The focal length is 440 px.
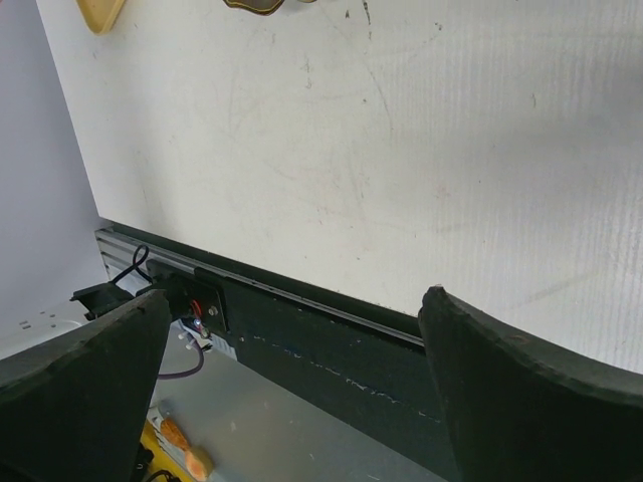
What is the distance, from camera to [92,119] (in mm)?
660

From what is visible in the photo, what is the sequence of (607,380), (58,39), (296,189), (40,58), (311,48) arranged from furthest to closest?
(40,58) > (58,39) > (296,189) > (311,48) > (607,380)

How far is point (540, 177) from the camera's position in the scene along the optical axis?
0.267 meters

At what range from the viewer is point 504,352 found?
0.092 meters

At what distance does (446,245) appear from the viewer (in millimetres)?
323

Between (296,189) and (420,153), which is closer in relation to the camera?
(420,153)

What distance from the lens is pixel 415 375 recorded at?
0.388 meters

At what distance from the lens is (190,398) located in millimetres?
778

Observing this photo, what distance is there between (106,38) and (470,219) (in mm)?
517

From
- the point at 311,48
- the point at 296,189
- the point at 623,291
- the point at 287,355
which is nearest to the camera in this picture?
the point at 623,291

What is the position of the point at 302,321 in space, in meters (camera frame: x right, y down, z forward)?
(-0.021, 0.088, 0.471)

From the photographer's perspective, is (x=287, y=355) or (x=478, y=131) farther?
(x=287, y=355)

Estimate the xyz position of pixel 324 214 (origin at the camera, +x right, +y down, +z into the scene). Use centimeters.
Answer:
(0.2, -2.4, 39.6)

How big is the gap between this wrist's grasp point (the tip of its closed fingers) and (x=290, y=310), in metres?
0.336

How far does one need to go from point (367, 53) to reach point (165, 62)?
0.900ft

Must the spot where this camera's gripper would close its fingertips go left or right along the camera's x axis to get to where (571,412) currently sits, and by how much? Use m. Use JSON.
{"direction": "right", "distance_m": 0.049}

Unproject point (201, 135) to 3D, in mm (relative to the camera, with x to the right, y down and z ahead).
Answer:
(-135, -118, 479)

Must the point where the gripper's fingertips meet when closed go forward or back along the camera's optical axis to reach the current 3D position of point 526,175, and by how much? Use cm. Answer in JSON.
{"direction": "forward", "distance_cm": 12.2}

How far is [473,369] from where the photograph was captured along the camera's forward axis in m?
0.107

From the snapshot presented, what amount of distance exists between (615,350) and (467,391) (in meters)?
0.216

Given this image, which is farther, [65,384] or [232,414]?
[232,414]

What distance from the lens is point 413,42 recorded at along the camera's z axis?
29.0 centimetres

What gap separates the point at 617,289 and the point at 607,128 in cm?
9.3

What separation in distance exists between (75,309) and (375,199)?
1.261 feet

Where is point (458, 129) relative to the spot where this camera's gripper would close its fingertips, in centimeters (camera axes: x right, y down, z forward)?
(9.9, -9.2, 14.0)

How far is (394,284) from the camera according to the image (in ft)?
1.208

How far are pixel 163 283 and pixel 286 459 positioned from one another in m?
0.307
